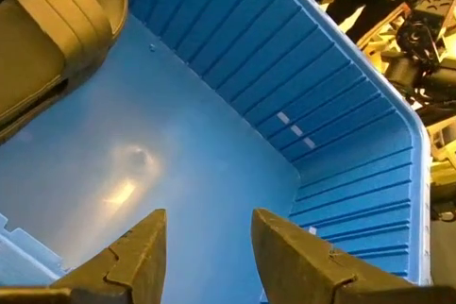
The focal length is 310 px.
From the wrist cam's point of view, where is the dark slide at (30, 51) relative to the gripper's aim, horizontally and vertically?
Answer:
6.2 inches to the left and 2.5 inches up.
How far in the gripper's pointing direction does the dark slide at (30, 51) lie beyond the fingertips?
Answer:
8.3 inches.
